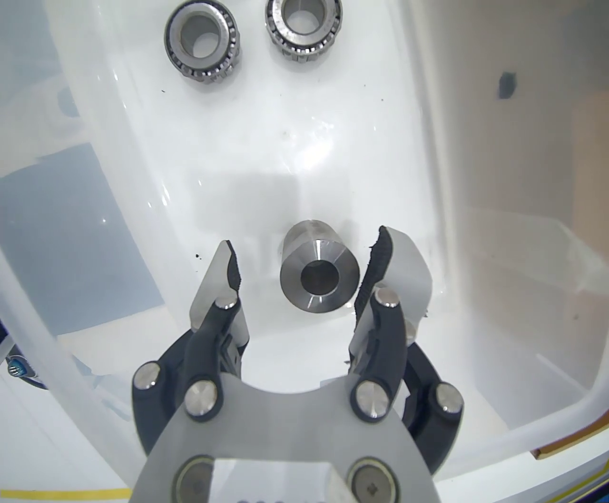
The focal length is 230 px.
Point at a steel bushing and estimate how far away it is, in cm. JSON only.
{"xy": [319, 279], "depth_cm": 10.6}
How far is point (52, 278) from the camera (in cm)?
16.1
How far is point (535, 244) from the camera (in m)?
0.090
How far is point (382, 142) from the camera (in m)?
0.134
